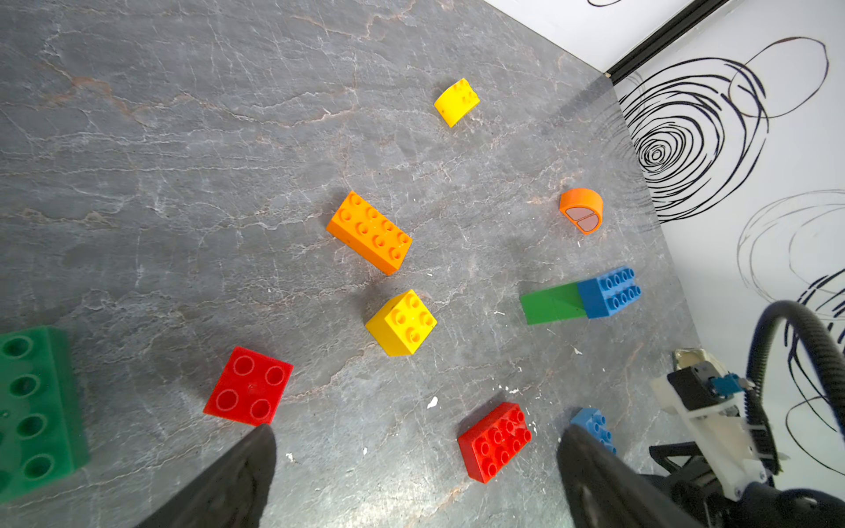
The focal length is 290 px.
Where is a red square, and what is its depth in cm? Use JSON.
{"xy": [247, 393], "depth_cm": 14.9}
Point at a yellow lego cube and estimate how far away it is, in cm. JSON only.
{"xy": [403, 323], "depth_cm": 20.4}
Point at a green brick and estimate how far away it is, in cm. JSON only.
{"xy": [550, 305], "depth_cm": 30.4}
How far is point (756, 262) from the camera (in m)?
0.546
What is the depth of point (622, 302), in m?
0.251
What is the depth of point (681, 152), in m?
0.630
